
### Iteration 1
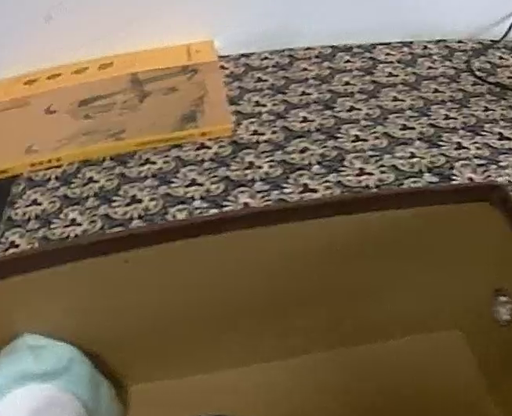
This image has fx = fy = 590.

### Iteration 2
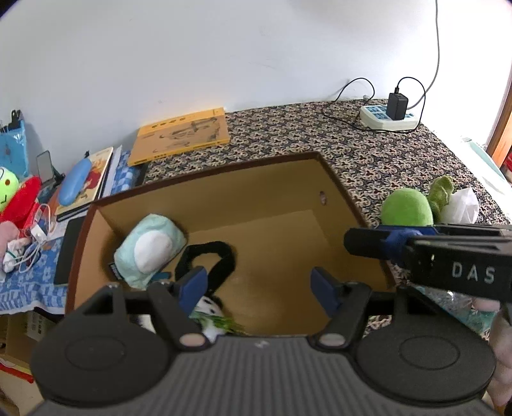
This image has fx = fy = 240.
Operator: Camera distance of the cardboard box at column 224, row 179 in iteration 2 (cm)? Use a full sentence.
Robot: The range from the camera to the cardboard box at column 224, row 179 in iteration 2 is 30.4 centimetres.
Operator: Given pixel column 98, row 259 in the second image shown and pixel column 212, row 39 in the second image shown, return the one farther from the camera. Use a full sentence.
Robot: Between pixel column 212, row 39 in the second image shown and pixel column 98, row 259 in the second image shown, the one that lies farther from the camera is pixel column 212, row 39 in the second image shown.

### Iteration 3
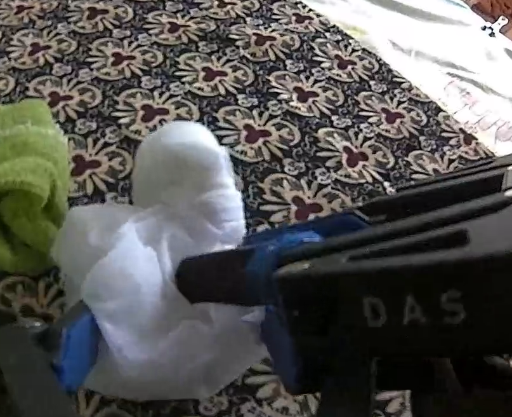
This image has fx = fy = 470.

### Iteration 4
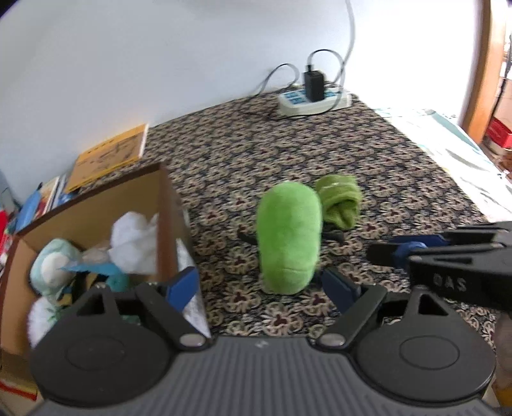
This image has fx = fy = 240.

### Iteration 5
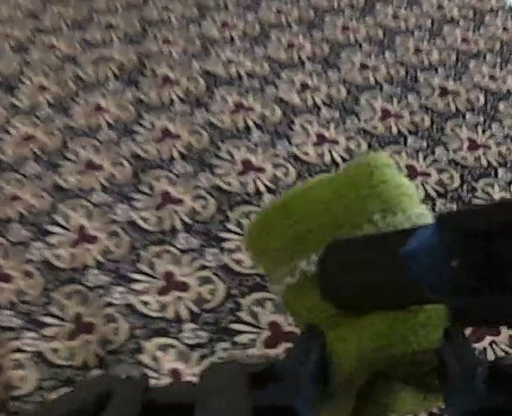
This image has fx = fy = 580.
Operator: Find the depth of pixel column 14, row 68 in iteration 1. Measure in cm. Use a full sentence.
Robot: The camera is separated from pixel column 14, row 68 in iteration 1 by 60.8 centimetres.
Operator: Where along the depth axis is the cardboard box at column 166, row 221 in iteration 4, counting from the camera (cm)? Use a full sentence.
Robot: In camera coordinates, the cardboard box at column 166, row 221 in iteration 4 has a depth of 22.4 centimetres.
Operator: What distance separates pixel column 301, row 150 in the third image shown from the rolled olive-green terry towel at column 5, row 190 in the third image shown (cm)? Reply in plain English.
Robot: Straight-line distance, pixel column 301, row 150 in the third image shown to the rolled olive-green terry towel at column 5, row 190 in the third image shown: 15.1 centimetres.
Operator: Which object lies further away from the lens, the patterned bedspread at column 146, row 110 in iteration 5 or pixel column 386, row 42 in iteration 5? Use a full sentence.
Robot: Between the patterned bedspread at column 146, row 110 in iteration 5 and pixel column 386, row 42 in iteration 5, the more distant from the lens is pixel column 386, row 42 in iteration 5.
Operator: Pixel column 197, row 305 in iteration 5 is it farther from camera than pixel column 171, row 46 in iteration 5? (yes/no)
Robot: no
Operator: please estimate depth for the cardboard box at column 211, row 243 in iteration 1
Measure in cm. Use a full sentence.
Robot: The z-distance from the camera to the cardboard box at column 211, row 243 in iteration 1 is 26.3 centimetres.
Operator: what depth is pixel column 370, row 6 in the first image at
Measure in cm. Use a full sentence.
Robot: Pixel column 370, row 6 in the first image appears at a camera distance of 62.9 centimetres.
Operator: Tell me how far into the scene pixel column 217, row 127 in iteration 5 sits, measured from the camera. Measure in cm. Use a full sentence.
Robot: Seen from the camera, pixel column 217, row 127 in iteration 5 lies at a depth of 33.8 centimetres.
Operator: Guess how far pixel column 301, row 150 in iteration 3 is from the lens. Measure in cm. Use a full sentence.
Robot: Pixel column 301, row 150 in iteration 3 has a depth from the camera of 25.1 centimetres.
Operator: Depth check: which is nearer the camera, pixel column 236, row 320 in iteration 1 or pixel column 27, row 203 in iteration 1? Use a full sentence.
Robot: Of pixel column 236, row 320 in iteration 1 and pixel column 27, row 203 in iteration 1, the one in front from the camera's view is pixel column 236, row 320 in iteration 1.
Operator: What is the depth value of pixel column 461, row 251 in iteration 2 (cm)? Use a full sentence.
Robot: Pixel column 461, row 251 in iteration 2 lies at roughly 6.8 centimetres from the camera.
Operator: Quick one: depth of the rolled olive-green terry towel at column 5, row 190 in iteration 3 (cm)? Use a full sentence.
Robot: Measured from the camera, the rolled olive-green terry towel at column 5, row 190 in iteration 3 is 16.2 centimetres away.
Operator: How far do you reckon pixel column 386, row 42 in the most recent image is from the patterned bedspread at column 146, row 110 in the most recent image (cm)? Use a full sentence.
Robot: The Euclidean distance from pixel column 386, row 42 in the most recent image to the patterned bedspread at column 146, row 110 in the most recent image measures 18.2 centimetres.
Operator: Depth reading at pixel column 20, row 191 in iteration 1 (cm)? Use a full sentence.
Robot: Pixel column 20, row 191 in iteration 1 sits 47.3 centimetres from the camera.
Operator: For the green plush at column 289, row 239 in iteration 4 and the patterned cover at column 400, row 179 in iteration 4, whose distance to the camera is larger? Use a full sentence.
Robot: Seen from the camera, of the green plush at column 289, row 239 in iteration 4 and the patterned cover at column 400, row 179 in iteration 4 the further one is the patterned cover.
